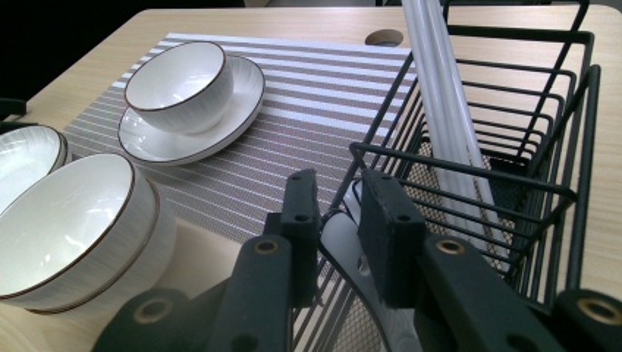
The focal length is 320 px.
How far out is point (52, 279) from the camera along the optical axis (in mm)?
185

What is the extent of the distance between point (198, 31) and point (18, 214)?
42.2cm

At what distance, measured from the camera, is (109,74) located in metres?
0.529

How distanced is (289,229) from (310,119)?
0.953 feet

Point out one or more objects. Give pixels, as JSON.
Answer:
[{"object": "white utensil", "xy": [345, 242]}, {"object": "wire basket", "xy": [514, 182]}]

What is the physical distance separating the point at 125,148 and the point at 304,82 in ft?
0.718

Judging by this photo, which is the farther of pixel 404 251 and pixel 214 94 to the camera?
pixel 214 94

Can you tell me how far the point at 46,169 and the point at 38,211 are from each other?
186mm

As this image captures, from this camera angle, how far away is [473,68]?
13.84 inches

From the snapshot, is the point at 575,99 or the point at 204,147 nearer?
the point at 575,99

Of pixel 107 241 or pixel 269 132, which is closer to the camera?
pixel 107 241

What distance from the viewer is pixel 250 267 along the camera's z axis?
63 mm

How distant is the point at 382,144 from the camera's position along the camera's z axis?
0.297 meters

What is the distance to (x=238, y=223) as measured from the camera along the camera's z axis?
0.293 m

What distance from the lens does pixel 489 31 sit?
0.584ft

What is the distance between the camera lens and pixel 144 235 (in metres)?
0.220

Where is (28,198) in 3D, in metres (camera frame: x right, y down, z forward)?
(-0.217, 0.018, 0.244)

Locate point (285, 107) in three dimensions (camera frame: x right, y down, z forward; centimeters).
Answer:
(-2.9, -8.0, 37.9)
